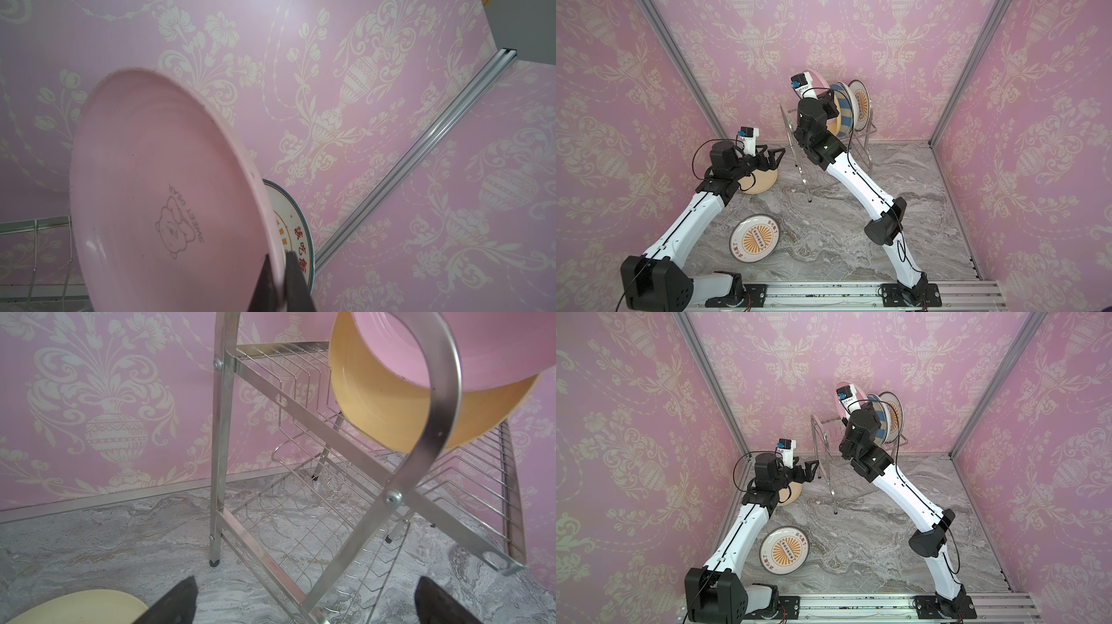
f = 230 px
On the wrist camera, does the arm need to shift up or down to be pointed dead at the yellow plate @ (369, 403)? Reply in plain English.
In the camera picture, the vertical way to aim at the yellow plate @ (369, 403) is up.

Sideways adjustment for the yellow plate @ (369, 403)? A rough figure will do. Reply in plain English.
The lateral move that lines the hand up with the yellow plate @ (369, 403) is 8cm to the right.

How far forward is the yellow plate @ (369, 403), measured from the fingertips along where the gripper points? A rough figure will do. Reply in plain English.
The approach depth from the fingertips to the yellow plate @ (369, 403) is about 20cm.

